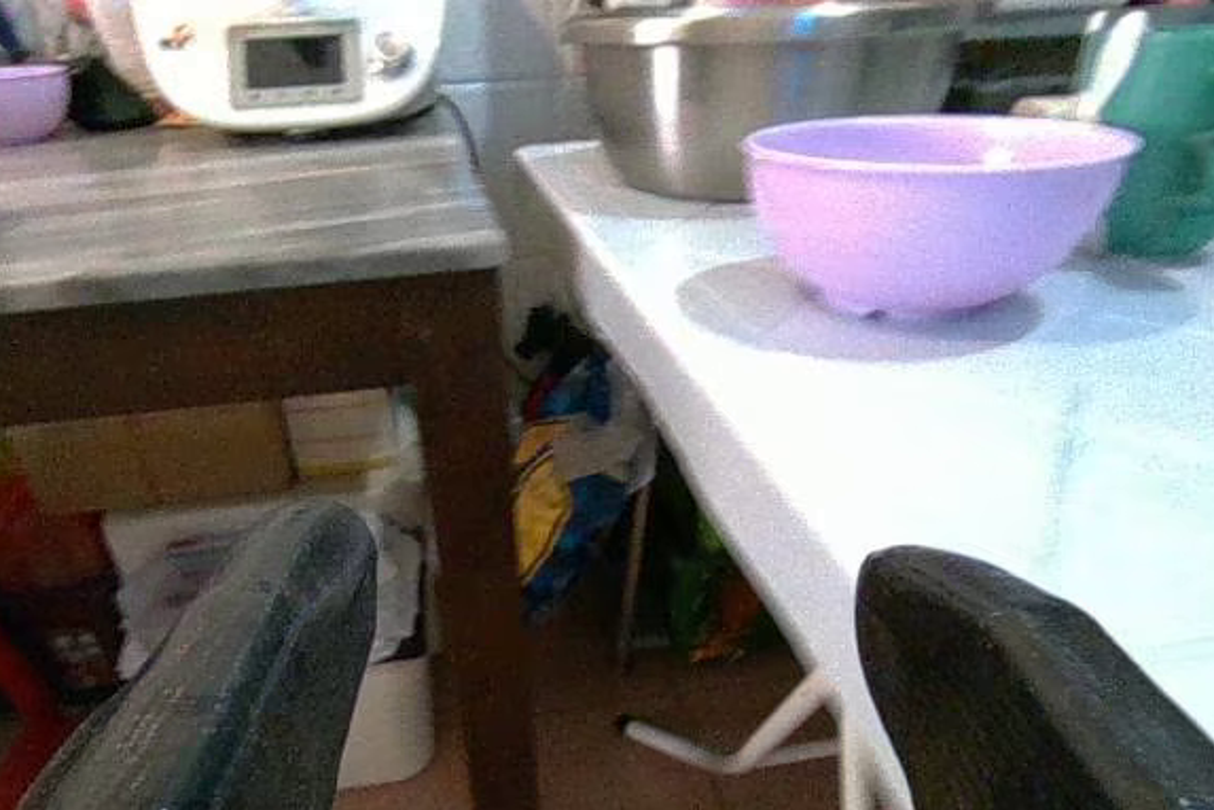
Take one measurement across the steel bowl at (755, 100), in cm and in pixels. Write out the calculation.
True size ≈ 22.5 cm
Edges: (592, 106), (943, 95)
Apparent size = √((943 - 592)² + (106 - 95)²) = 351 px
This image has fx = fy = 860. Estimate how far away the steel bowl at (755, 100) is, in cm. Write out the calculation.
Distance from the camera = focal length × true size / apparent size = 860 × 22.5 / 351 = 55.1 cm
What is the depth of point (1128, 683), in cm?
6.7
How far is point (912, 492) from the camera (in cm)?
23.6
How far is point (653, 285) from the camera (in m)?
0.412
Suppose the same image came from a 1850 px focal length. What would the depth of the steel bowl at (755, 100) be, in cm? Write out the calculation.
Distance from the camera = focal length × true size / apparent size = 1850 × 22.5 / 351 = 118.6 cm
